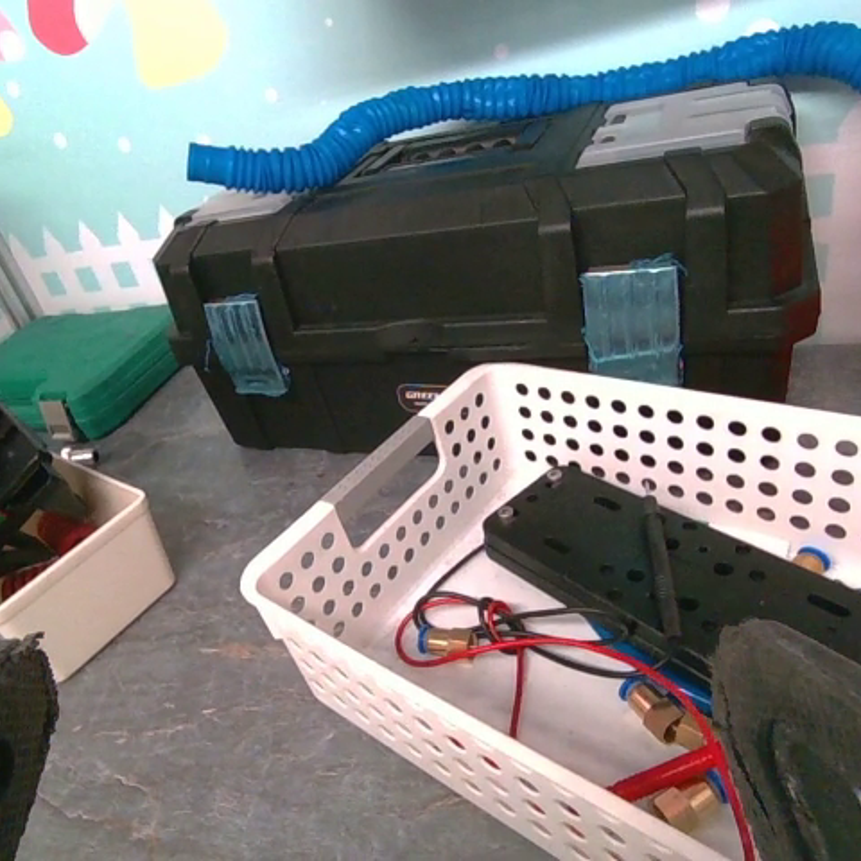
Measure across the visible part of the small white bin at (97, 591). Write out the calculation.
Physical size ≈ 10.3 cm
Opposite edges: (5, 635), (142, 493)
Apparent size = √((142 - 5)² + (635 - 493)²) = 197 px
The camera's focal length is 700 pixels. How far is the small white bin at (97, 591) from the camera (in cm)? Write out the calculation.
Depth = focal length · physical size / apparent size = 700 · 10.3 / 197 = 36.6 cm
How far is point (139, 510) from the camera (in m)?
0.410
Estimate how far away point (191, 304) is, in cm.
47.6
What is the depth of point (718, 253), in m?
0.325
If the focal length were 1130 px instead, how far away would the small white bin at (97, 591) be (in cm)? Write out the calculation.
Depth = focal length · physical size / apparent size = 1130 · 10.3 / 197 = 59.1 cm
